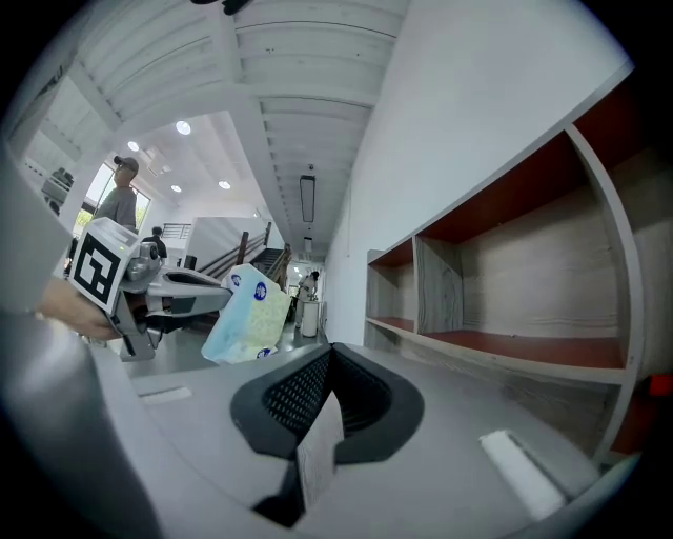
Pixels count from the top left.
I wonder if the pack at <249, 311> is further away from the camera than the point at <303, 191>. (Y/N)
N.
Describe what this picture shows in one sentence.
A fisheye view in a bright white indoor space shows dark gripper jaws in front, a second gripper holding a light blue and yellow-green pack on the left, empty wooden shelves on the right, and people in the background.
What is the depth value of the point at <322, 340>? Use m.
2.93 metres.
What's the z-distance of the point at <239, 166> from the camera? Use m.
3.86 metres.
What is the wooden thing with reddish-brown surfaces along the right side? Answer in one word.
Shelf
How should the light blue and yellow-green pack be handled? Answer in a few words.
Grip gently, without squeezing hard.
